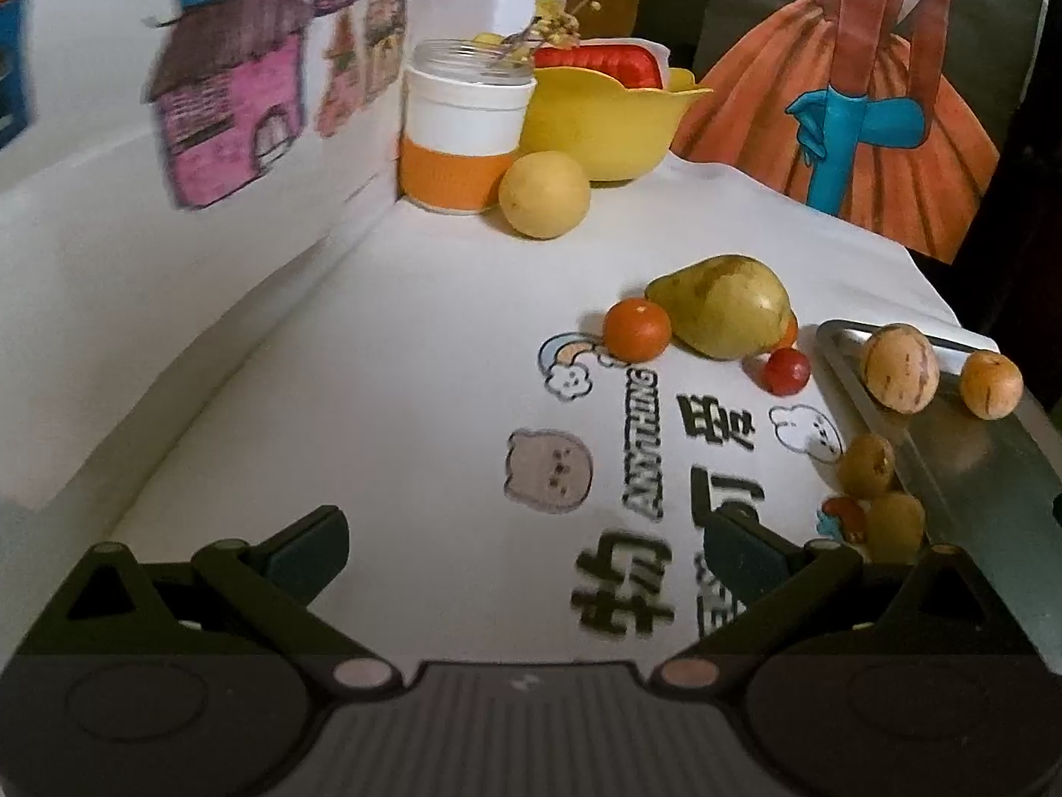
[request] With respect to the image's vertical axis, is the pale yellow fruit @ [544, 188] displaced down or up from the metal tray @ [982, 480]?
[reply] Up
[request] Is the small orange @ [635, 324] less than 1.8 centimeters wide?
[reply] Nope
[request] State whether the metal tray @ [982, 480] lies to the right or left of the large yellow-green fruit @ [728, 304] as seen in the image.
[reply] Right
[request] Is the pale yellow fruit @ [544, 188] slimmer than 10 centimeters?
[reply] Yep
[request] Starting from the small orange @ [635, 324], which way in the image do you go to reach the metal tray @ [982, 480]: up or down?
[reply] Down
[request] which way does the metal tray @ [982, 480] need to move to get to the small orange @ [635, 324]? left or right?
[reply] Left
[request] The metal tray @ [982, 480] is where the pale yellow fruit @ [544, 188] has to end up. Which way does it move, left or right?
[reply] Right
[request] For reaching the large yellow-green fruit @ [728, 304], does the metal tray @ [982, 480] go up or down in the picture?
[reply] Up
